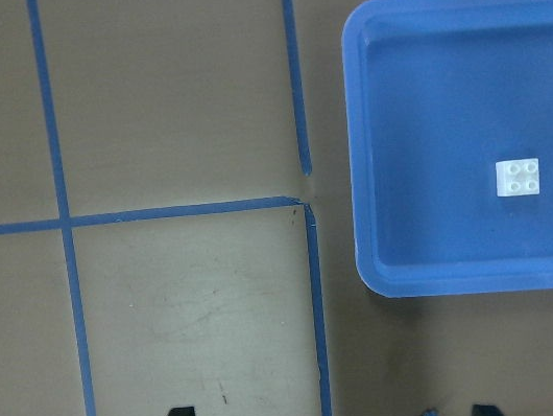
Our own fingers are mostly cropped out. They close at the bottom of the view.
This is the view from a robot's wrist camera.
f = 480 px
Per the wrist feed, pointing the jaws at the block at (518, 176) needs a move up.
The side of the gripper that the block at (518, 176) is on is the right.
The remaining forward travel before the fingers are even with the block at (518, 176) is 29.4 cm.
